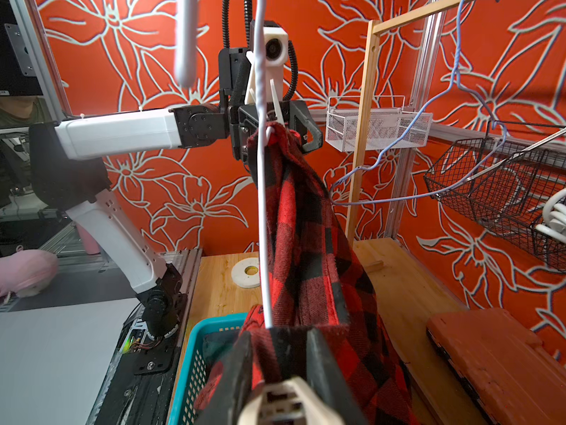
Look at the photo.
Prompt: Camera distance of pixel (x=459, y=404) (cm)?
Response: 44.2 centimetres

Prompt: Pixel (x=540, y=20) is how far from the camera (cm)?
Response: 44.8 centimetres

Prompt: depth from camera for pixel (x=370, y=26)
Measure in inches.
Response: 18.6 inches

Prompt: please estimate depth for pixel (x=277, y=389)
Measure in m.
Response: 0.069 metres

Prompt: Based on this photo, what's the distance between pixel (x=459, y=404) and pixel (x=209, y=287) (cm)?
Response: 60.7 centimetres

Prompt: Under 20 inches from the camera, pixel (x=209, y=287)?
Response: no

